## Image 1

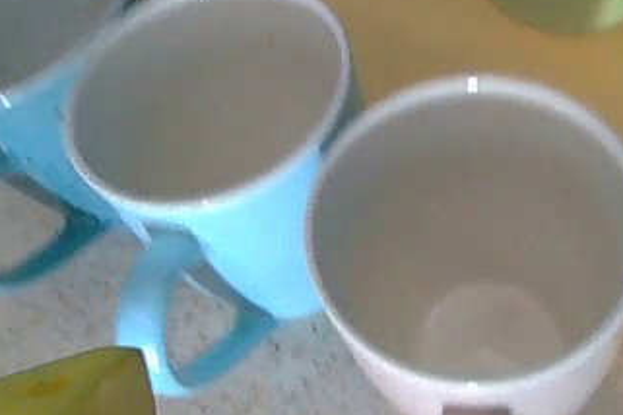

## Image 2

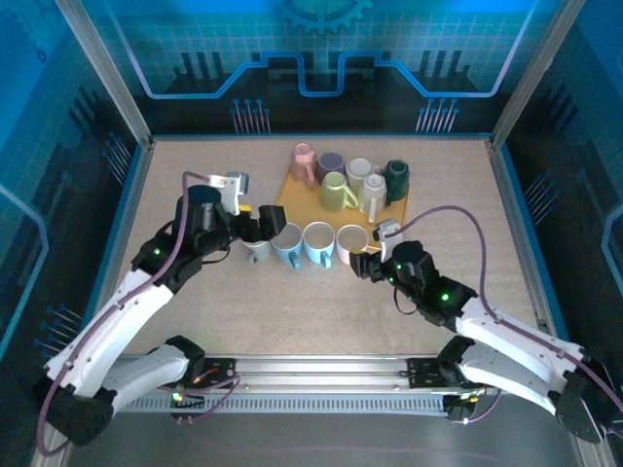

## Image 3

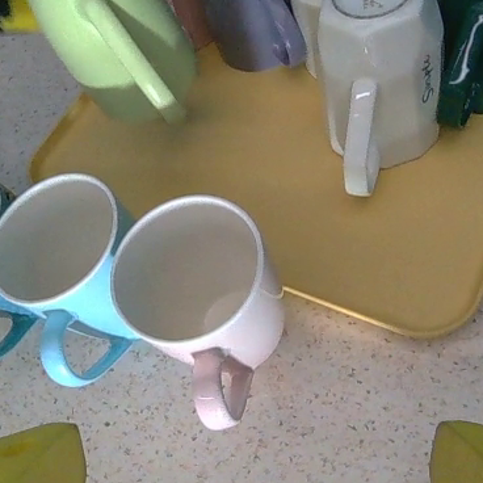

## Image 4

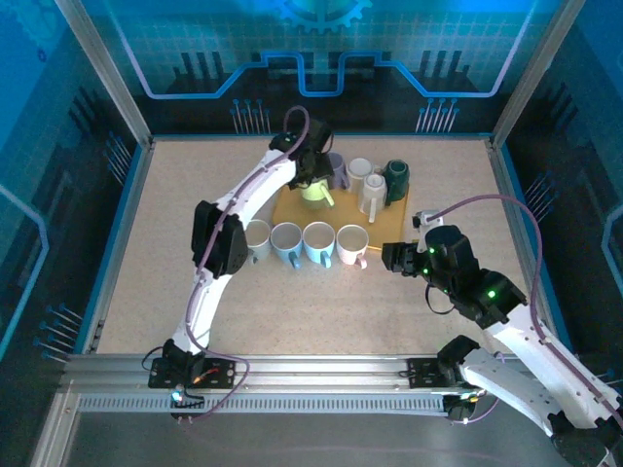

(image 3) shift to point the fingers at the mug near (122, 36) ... 0.07 meters left, 0.06 meters up
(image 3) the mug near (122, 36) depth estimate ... 0.29 meters
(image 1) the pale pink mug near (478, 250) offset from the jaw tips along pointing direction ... 0.14 meters
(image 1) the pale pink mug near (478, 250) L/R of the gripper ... right
